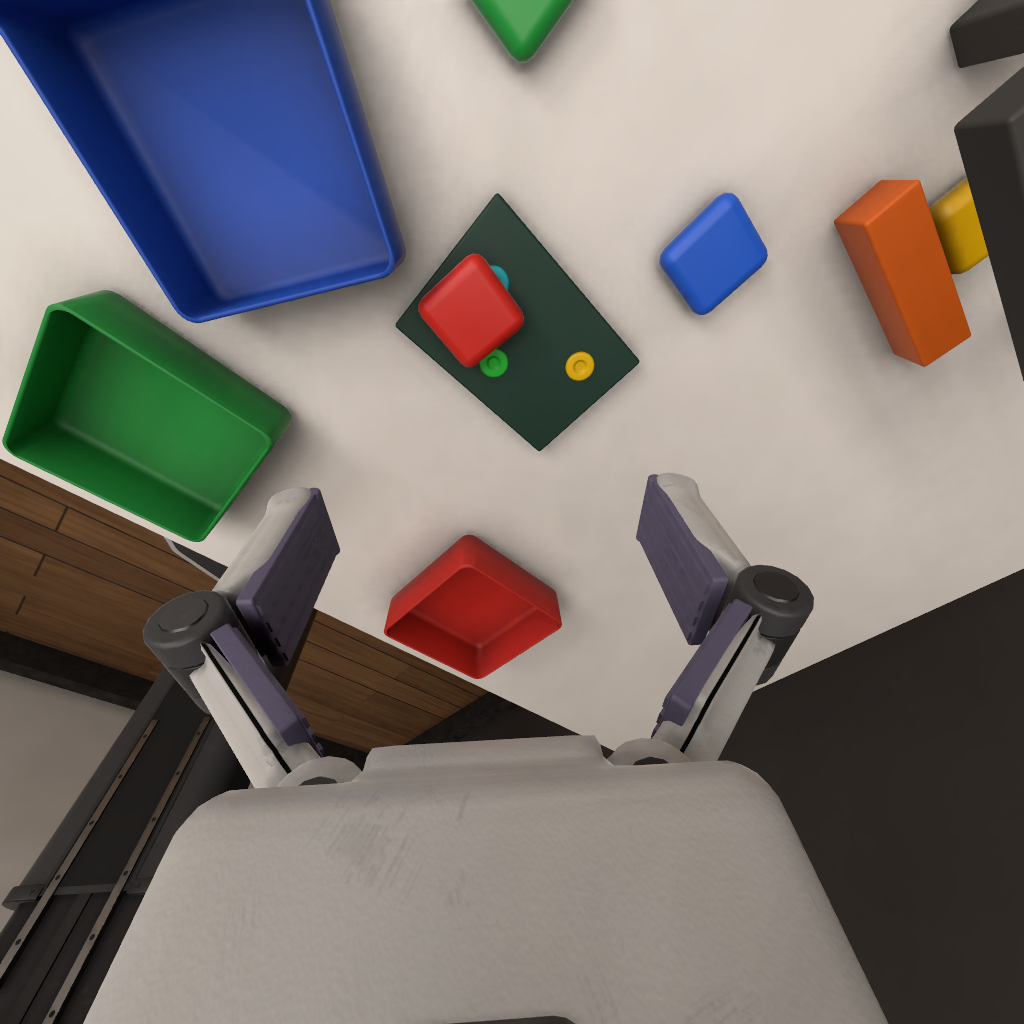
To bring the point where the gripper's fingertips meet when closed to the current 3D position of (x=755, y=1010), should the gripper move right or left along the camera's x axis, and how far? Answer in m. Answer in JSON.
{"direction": "right", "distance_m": 0.028}

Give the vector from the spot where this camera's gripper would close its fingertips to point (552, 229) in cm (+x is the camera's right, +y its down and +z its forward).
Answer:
(3.3, -17.4, 13.2)

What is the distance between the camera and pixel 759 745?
1170 millimetres

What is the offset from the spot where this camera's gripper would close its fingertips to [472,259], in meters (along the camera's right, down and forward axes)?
(-0.015, -0.146, 0.116)

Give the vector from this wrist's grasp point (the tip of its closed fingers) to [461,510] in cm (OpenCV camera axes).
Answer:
(-3.8, -0.1, 26.0)

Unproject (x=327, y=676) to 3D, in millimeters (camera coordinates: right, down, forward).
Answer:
(-795, 708, 1874)

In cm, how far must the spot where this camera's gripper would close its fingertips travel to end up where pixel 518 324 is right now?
18.2

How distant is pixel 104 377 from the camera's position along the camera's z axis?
307 millimetres

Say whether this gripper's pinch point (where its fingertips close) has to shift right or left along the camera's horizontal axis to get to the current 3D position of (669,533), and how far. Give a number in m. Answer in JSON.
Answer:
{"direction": "right", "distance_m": 0.049}

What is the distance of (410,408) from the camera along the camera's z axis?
33.4 cm

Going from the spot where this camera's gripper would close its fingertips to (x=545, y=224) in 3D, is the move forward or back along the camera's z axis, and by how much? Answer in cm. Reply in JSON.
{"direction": "forward", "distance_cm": 13.0}

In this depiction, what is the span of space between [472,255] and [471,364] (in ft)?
0.20

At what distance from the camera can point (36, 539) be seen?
136.1 centimetres

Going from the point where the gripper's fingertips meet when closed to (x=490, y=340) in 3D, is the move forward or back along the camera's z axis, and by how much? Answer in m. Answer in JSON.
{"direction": "forward", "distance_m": 0.141}

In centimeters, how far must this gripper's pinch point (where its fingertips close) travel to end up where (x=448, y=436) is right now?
22.7

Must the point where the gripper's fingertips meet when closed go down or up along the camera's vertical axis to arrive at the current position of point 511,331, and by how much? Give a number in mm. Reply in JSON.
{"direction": "up", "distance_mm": 114}

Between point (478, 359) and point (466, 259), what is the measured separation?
5.7cm

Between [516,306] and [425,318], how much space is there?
0.06 meters

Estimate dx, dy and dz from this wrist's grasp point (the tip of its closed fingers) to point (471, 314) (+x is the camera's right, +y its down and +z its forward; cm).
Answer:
(-1.7, -12.1, 13.2)

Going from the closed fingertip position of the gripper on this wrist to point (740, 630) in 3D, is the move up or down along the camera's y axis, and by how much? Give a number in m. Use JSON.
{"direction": "down", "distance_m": 0.023}
